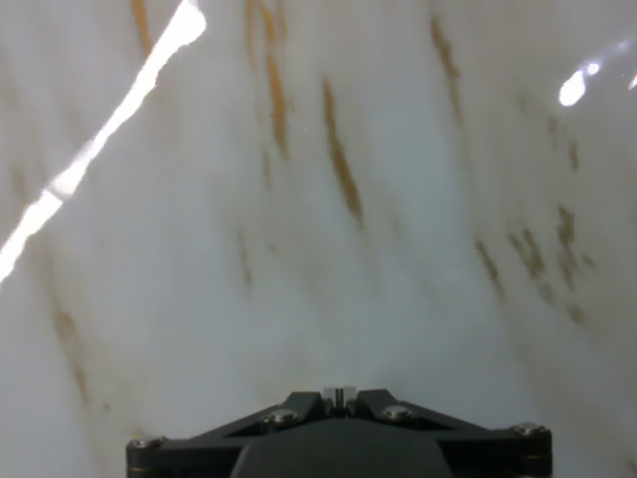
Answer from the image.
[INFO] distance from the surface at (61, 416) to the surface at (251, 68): 8 in
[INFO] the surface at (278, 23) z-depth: 11 in
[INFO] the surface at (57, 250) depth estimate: 12 in
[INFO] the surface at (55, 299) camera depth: 12 in
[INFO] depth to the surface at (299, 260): 11 in
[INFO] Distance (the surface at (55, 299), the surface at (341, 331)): 6 in
